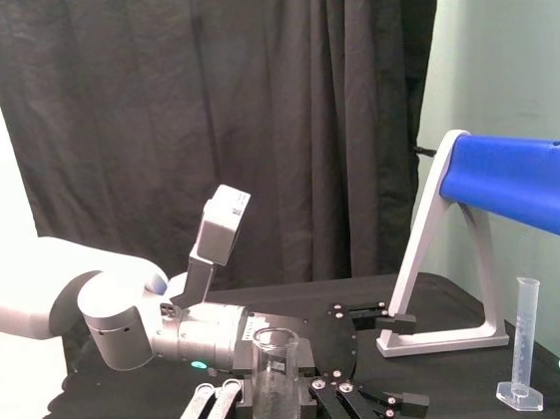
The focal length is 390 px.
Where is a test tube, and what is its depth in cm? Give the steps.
Location: (516, 392)
Edges: (519, 277), (519, 410)
Size in the image = 410 - 277 = 133 px
Real size ≈ 13.8 cm
Depth = focal length · real size / size in the image = 390 · 13.8 / 133 = 40.5 cm
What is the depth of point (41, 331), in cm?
36.4
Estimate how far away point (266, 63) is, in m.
1.100
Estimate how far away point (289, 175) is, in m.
1.129
